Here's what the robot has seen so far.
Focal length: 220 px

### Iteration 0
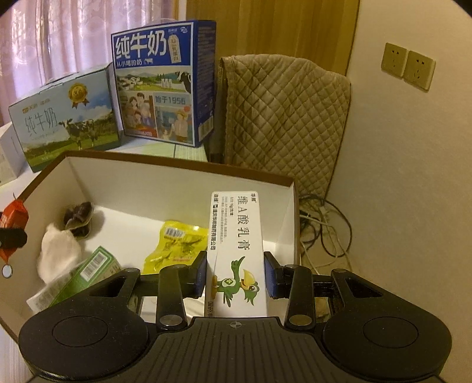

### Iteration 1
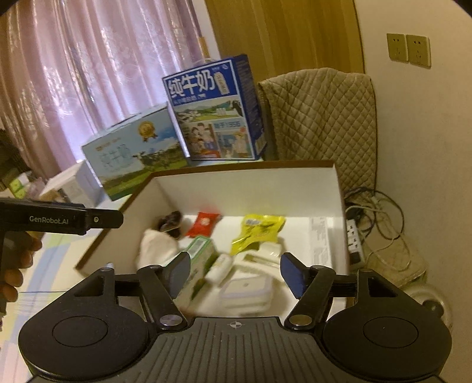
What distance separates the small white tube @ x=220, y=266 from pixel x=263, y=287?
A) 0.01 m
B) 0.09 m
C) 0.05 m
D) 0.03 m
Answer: B
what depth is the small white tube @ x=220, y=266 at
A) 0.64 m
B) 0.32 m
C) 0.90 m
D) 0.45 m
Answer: B
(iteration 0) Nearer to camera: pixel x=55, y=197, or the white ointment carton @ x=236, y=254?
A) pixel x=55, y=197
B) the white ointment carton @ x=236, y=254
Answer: B
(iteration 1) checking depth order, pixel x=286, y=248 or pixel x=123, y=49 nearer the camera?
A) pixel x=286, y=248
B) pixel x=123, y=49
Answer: A
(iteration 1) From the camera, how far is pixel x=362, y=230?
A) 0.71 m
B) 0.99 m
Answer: A
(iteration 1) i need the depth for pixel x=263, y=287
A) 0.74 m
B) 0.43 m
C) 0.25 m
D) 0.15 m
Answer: C
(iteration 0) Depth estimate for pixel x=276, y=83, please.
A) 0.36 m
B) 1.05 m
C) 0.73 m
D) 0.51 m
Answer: D
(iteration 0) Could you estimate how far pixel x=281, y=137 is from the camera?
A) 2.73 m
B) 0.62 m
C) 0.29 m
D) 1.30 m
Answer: B
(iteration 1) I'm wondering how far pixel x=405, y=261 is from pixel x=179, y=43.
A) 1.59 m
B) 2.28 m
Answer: A
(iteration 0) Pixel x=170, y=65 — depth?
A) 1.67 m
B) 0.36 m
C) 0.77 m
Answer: B
